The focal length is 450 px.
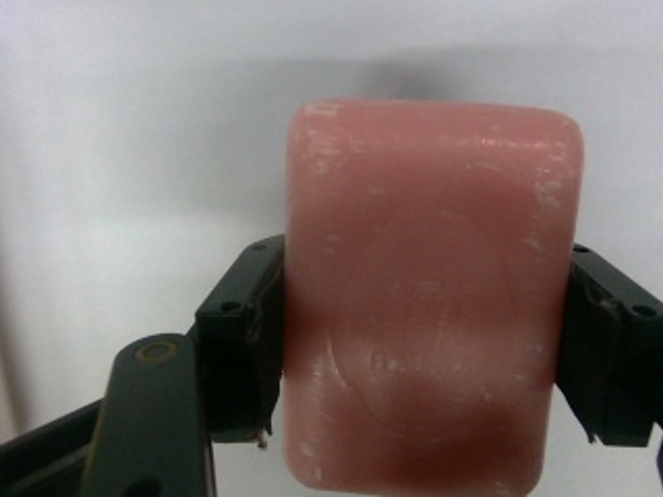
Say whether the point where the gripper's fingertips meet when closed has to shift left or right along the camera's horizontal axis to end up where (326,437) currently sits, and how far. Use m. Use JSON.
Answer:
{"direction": "left", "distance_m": 0.019}

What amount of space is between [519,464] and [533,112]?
0.195ft

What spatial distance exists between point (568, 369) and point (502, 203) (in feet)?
0.108

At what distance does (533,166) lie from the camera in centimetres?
6.8

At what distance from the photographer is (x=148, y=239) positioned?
5.27 inches

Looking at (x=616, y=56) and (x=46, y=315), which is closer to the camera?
(x=616, y=56)

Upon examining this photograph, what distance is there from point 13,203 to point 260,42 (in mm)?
83

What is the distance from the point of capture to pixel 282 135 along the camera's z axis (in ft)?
0.415

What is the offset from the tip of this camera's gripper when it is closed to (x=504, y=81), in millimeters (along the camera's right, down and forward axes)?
(30, -53, 10)

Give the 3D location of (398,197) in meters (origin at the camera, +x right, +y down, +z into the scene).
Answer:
(0.011, -0.008, 0.071)

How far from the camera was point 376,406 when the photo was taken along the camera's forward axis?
0.076 m

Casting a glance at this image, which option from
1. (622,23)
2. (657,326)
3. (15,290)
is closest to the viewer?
(657,326)

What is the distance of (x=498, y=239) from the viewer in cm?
7.0

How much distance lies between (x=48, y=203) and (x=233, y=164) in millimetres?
53

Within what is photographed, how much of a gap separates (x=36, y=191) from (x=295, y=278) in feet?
0.317

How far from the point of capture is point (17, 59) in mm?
126

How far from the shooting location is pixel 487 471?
0.074 metres

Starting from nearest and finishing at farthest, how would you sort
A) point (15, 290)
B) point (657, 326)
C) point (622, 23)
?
point (657, 326), point (622, 23), point (15, 290)

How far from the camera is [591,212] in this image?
0.127m

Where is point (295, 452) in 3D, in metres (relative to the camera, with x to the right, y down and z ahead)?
(-0.006, 0.036, 0.080)

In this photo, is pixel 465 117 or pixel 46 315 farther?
pixel 46 315

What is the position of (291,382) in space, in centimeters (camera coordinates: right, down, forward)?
(-0.7, 2.4, 8.1)

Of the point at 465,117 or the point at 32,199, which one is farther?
the point at 32,199

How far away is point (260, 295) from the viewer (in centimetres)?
7.4

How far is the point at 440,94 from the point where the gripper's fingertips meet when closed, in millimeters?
52

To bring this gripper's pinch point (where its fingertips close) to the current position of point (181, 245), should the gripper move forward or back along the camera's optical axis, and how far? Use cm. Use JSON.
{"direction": "forward", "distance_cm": 2.3}
